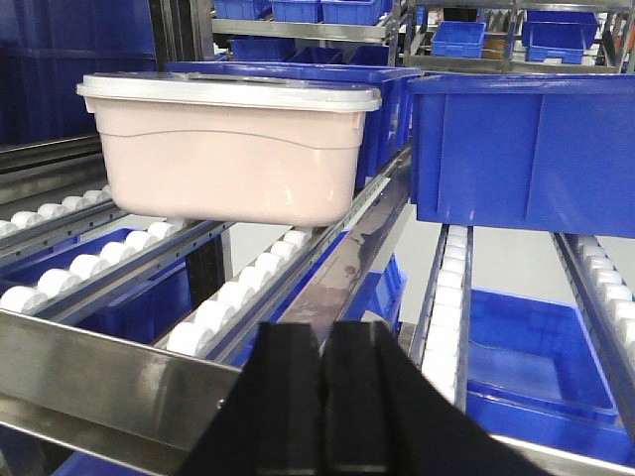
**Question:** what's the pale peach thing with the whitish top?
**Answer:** it's a plastic bin with a lid on it.

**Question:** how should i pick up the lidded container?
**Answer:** hold it by the body from both sides or underneath rather than by the lid, since the lid might come off.

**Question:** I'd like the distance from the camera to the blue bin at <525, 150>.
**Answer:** About 551 millimetres.

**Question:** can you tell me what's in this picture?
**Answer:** it shows a metal flow rack with rows of white rollers, holding a pale lidded bin and a blue bin, with more blue bins around and dark gripper fingers at the bottom.

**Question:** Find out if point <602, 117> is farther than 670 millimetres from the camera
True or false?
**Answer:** False.

